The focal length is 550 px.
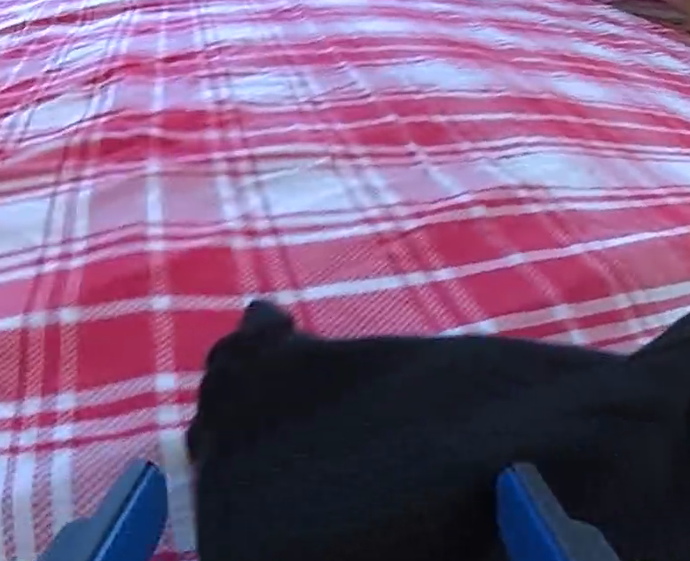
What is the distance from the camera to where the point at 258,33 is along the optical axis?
1.769 feet

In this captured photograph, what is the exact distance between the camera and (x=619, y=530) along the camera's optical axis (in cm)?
11.8

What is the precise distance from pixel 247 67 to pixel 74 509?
1.314 ft

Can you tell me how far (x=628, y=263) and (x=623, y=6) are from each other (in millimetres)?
1108

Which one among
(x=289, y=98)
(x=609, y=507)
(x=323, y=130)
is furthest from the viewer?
(x=289, y=98)

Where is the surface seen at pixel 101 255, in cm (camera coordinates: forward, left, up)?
(23.7, 11.4, 1.3)

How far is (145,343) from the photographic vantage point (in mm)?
199

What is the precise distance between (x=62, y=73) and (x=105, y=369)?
1.264ft

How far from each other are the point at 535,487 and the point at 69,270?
0.702 ft

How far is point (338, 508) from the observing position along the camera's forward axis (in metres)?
0.119

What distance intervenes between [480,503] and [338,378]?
0.053m

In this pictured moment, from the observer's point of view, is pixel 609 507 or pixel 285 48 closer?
pixel 609 507

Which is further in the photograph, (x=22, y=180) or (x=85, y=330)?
(x=22, y=180)

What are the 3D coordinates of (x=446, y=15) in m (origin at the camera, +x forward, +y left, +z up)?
(0.684, -0.142, 0.370)

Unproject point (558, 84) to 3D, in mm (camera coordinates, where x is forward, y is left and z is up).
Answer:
(499, -217, 202)

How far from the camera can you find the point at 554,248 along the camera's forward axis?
27.0cm

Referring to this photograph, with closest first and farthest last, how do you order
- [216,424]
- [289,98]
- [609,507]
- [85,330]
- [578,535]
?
1. [578,535]
2. [609,507]
3. [216,424]
4. [85,330]
5. [289,98]

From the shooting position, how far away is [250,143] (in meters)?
0.333

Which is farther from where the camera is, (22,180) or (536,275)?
(22,180)

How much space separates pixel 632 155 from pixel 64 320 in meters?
0.409

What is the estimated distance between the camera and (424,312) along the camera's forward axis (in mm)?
227

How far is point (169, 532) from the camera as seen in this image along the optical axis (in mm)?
145

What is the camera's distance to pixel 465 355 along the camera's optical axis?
15.5cm
